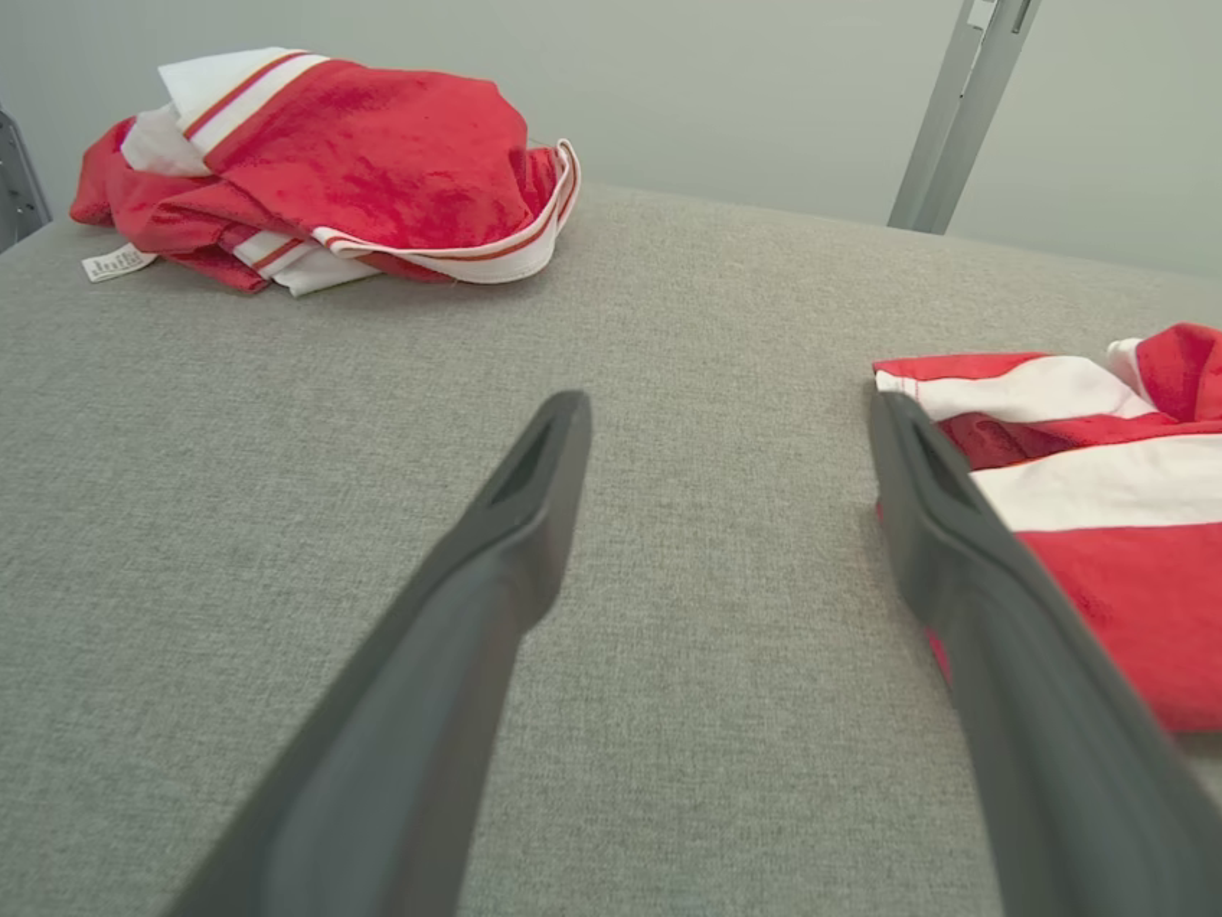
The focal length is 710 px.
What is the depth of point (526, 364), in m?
0.297
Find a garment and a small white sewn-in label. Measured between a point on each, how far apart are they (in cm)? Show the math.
Garment: at (317, 172), depth ~ 30.5 cm
Small white sewn-in label: at (118, 266), depth ~ 32.1 cm
Offset in the image plane ~ 11.1 cm
Depth offset = 32.1 - 30.5 = 1.6 cm
Total distance = sqrt(offset in the image plane**2 + depth offset**2) = sqrt(11.1**2 + 1.6**2) = 11.2 cm
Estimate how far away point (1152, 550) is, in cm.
21.7
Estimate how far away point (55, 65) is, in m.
0.679
